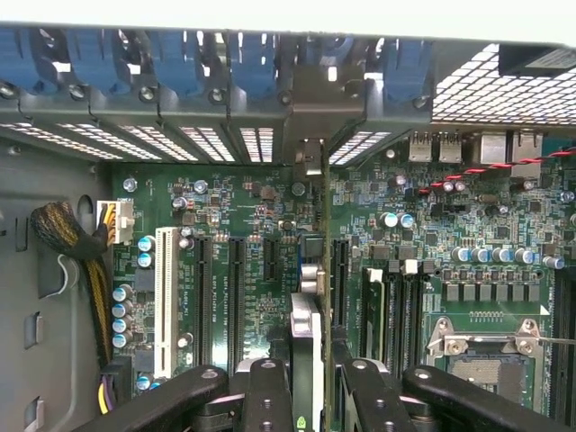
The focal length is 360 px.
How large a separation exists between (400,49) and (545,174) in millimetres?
189

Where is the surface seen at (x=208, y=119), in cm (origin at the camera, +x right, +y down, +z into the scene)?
(-2.4, -3.1, 10.9)

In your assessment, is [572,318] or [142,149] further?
[572,318]

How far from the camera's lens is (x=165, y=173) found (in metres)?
0.212

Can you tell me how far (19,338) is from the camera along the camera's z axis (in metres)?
0.145

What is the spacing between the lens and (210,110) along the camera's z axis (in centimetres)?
10.5

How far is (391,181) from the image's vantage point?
21.8 cm

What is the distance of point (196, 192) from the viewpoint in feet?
0.698

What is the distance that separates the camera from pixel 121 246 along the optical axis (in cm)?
21.2

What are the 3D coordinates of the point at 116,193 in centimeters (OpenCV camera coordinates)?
(-10.2, -1.6, 21.2)

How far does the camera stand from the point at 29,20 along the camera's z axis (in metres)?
0.063

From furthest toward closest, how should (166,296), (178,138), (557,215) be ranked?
(557,215)
(166,296)
(178,138)

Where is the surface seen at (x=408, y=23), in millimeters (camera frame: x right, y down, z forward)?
(23, -37, 65)

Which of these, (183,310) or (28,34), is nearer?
(28,34)

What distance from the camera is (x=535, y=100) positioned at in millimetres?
147

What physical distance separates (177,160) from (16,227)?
0.273ft

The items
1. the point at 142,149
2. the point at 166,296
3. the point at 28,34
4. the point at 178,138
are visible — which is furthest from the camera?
the point at 166,296

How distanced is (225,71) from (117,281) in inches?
6.26

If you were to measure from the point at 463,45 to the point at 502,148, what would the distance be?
0.379ft

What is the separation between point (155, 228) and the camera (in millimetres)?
212

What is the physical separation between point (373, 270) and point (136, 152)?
0.140 meters

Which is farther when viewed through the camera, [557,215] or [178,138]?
[557,215]

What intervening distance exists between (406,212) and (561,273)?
0.108 metres
